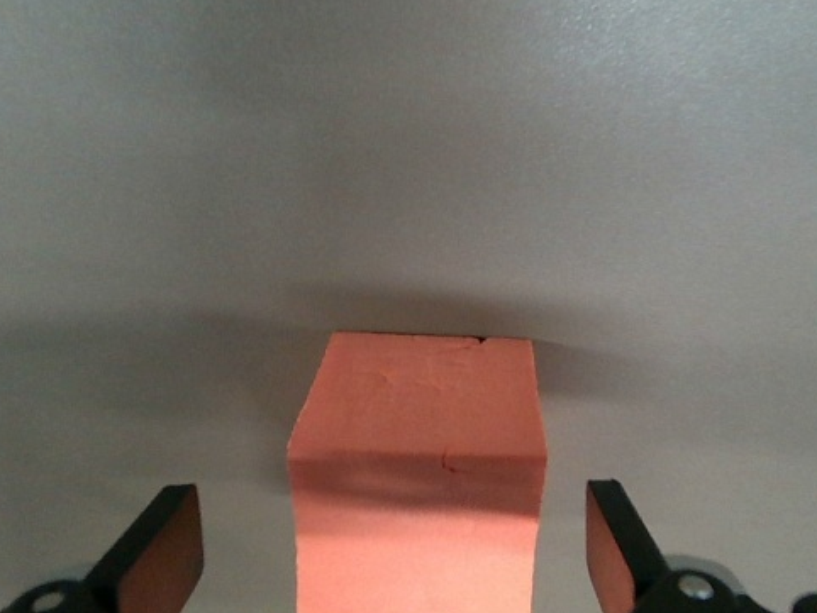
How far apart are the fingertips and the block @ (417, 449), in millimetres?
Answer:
21
